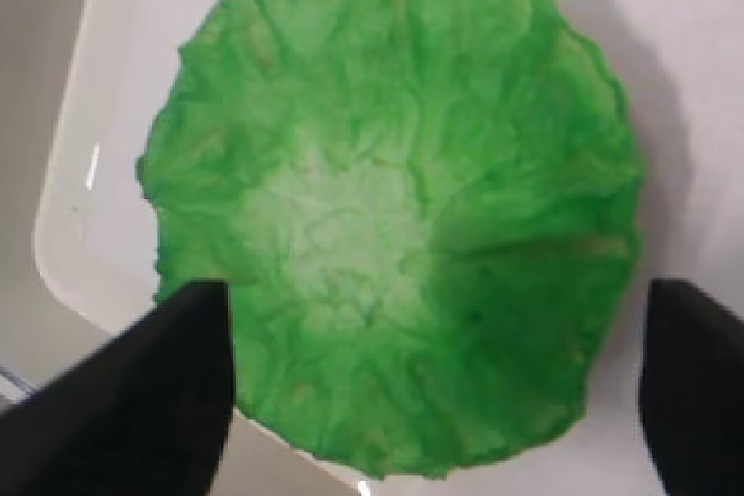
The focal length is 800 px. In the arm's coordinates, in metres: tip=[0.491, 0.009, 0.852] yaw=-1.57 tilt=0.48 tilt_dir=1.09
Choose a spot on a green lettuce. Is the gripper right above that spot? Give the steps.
Green lettuce: at (391, 147)
Spot straight below the gripper: (527, 260)
Offset right in the image ≈ -0.031 m
Offset up in the image ≈ 0.021 m
Image right, in the arm's axes = (cos(yaw), sin(yaw)) = (cos(-1.57), sin(-1.57)) = (0.001, -1.000)
Image up, in the arm's axes = (-sin(yaw), cos(yaw)) = (1.000, 0.001)
Move = offset right · image right + offset up · image up = -0.031 · (0.001, -1.000) + 0.021 · (1.000, 0.001) = (0.021, 0.031) m
New position = tip + move = (0.491, 0.009) + (0.021, 0.031) = (0.512, 0.040) m
Distance to move = √(0.021² + 0.031²) = 0.037 m
Lined up (within 0.02 m)? 0.037 ≥ 0.02, so no
